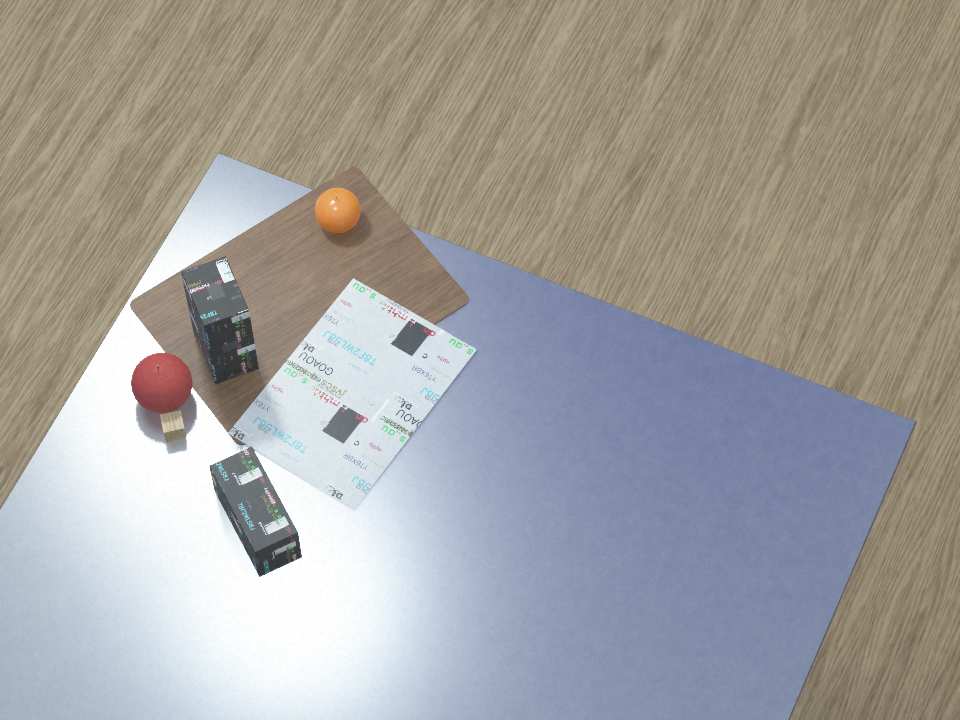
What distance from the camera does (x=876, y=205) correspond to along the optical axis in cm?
470.4

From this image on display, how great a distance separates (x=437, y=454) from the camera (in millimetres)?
3533

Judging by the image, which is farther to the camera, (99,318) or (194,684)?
(99,318)

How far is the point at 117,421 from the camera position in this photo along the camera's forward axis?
3.563 metres

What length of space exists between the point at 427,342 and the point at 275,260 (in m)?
0.255

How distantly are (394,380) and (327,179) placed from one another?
1.219 meters

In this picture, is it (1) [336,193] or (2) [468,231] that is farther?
(2) [468,231]

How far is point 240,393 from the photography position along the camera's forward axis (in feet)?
11.745

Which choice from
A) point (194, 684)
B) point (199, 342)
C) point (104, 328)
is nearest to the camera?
point (194, 684)

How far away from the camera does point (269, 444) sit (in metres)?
3.540

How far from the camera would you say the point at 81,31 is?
4913 mm

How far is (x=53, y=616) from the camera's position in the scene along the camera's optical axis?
3419 mm

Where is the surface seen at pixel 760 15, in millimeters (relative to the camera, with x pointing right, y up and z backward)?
(530, 651, -4918)

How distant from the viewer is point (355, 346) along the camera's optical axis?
3.615m

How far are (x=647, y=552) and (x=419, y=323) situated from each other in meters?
0.468

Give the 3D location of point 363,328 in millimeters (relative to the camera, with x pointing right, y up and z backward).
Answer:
(-162, 44, -3629)

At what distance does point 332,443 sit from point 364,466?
57 mm
